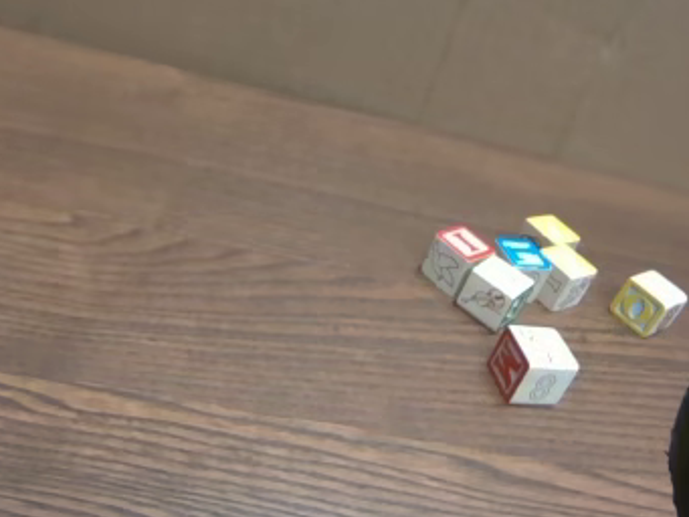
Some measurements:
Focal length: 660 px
- How far in the gripper's pointing direction does the block at pixel (530, 364) lie beyond the fingertips, in inches?
- Approx. 7.5 inches.
- Looking down from my wrist, is the block at pixel (530, 364) off to my left?
- No.
